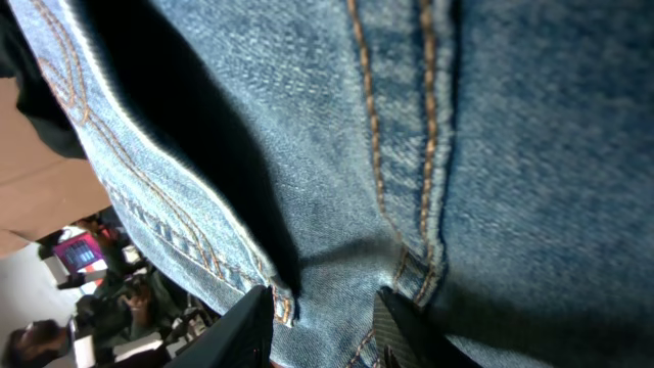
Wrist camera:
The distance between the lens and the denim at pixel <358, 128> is 6.4 cm.
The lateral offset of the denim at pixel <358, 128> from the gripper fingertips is 0.7 cm to the right.
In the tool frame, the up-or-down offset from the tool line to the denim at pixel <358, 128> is 5.4 cm up.
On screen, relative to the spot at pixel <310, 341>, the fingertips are higher.
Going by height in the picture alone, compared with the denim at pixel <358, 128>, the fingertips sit lower.
